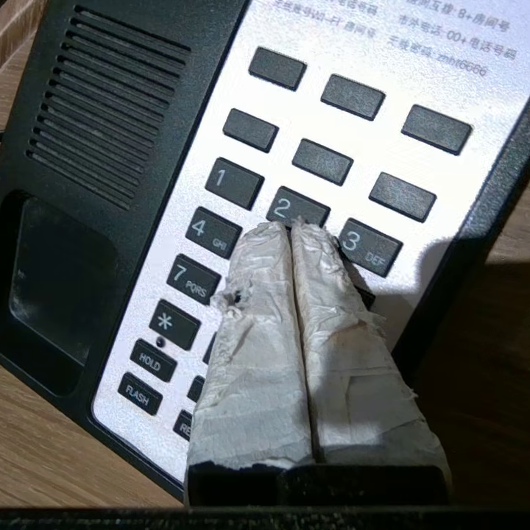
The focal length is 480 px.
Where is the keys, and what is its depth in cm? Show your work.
Pixel: (283, 207)
Opposite edges: (273, 202), (324, 224)
Size in pixels = sqrt((324 - 273)**2 + (224 - 202)**2) = 56 px
True size ~ 1.5 cm
Distance from the camera = focal length * true size / size in pixels = 480 * 1.5 / 56 = 12.9 cm
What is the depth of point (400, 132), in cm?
11.6
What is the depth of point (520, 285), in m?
0.136
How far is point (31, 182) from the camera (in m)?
0.159
